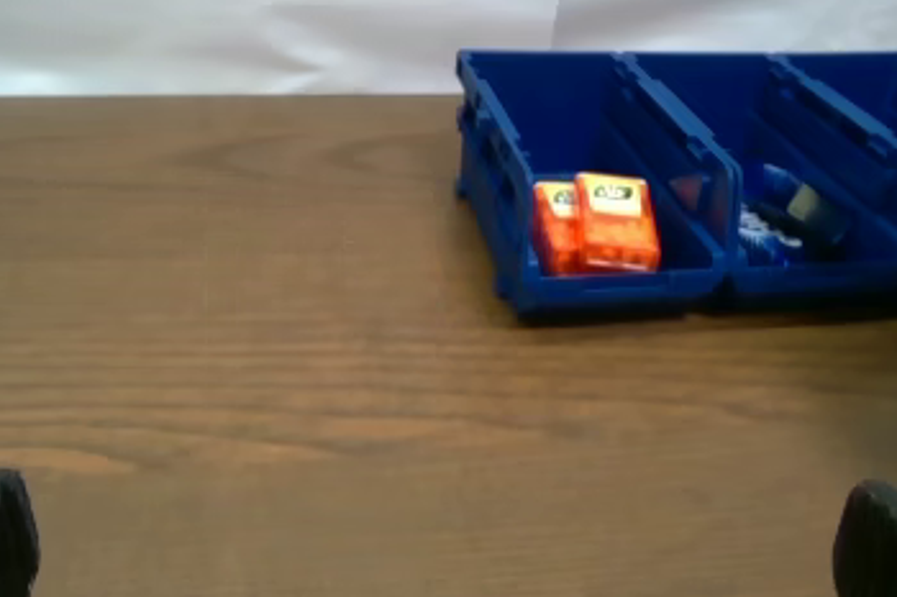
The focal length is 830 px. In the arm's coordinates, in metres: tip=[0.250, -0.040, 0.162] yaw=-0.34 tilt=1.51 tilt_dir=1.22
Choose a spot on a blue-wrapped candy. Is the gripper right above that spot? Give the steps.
Blue-wrapped candy: at (782, 216)
Spot straight below the gripper: below the picture
Offset right in the picture ≈ 0.191 m
Offset up in the picture ≈ 0.343 m
Picture right, in the arm's axes = (cos(yaw), sin(yaw)) = (cos(-0.34), sin(-0.34)) = (0.943, -0.333)
Picture up, in the arm's axes = (-sin(yaw), cos(yaw)) = (0.333, 0.943)
Move = offset right × picture right + offset up × picture up = 0.191 × (0.943, -0.333) + 0.343 × (0.333, 0.943) = (0.294, 0.260) m
Goal = tip + move = (0.250, -0.040) + (0.294, 0.260) = (0.544, 0.220) m
Length of the move = √(0.294² + 0.260²) = 0.392 m
Lined up (within 0.02 m)? 0.392 ≥ 0.02, so no
